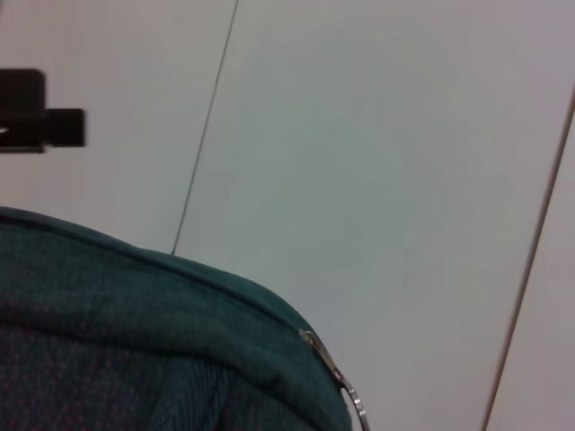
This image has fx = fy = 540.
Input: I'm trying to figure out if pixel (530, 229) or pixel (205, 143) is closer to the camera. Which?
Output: pixel (530, 229)
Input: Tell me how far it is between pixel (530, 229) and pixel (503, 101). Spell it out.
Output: eight centimetres
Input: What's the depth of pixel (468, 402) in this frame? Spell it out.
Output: thirty-four centimetres
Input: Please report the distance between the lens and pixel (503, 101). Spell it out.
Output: thirty-five centimetres
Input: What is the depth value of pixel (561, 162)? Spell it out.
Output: thirty-three centimetres
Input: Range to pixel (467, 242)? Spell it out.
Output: thirty-six centimetres
